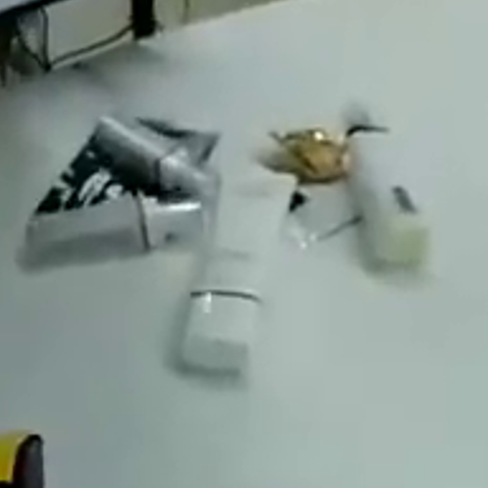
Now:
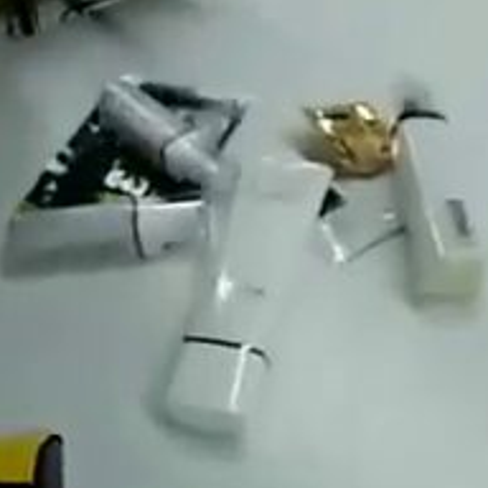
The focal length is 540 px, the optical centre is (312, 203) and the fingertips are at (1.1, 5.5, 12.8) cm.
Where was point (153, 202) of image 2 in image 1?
[153, 202]
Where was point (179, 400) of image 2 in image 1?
[196, 335]
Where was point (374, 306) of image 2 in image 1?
[339, 274]
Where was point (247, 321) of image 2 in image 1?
[243, 276]
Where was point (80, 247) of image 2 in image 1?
[92, 238]
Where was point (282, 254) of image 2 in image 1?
[263, 234]
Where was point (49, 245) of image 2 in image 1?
[64, 237]
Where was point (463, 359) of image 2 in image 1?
[418, 313]
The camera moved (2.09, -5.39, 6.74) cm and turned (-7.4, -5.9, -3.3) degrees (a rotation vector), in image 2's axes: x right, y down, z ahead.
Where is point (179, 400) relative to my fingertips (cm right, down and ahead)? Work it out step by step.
Match in image 1: (196, 335)
Lens distortion: large, but it mostly cancels out here
With the camera's turn undone = (196, 335) rotated by (7.4, 5.9, 3.3) degrees = (250, 256)
Shift in y = 256 - 400 = -144 px
Pixels from centre = 256 - 203 = 53 px
Depth = (focal length * move down - pixels from centre * move ahead) / shift = (540 * (-5.39) - 53 * 6.74) / (-144) = (-2910.6 - 357.22) / (-144) = -3267.82 / (-144) = 22.7 cm
Right of the camera ~ -6.0 cm
Down from the camera ~ 8.9 cm
Offset = (right, down, depth) - fingertips = (-6.0, 8.9, 22.7) - (1.1, 5.5, 12.8) = (-7.1, 3.4, 9.9) cm
Between the fingers? no
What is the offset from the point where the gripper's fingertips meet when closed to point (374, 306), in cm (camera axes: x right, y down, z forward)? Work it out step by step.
Match in image 1: (339, 274)
Lens distortion: small
With the camera's turn undone = (339, 274) rotated by (7.4, 5.9, 3.3) degrees = (393, 207)
Shift in y = 207 - 306 = -99 px
Pixels from centre = 207 - 203 = 4 px
Depth = (focal length * move down - pixels from centre * move ahead) / shift = (540 * (-5.39) - 4 * 6.74) / (-99) = (-2910.6 - 26.96) / (-99) = -2937.56 / (-99) = 29.7 cm
Right of the camera = (x - centre x) * depth / focal length = (374 - 312) * 29.7 / 540 = 3.4 cm
Down from the camera = (y - centre y) * depth / focal length = (306 - 203) * 29.7 / 540 = 5.7 cm
Offset = (right, down, depth) - fingertips = (3.4, 5.7, 29.7) - (1.1, 5.5, 12.8) = (2.3, 0.2, 16.9) cm
Between the fingers? no
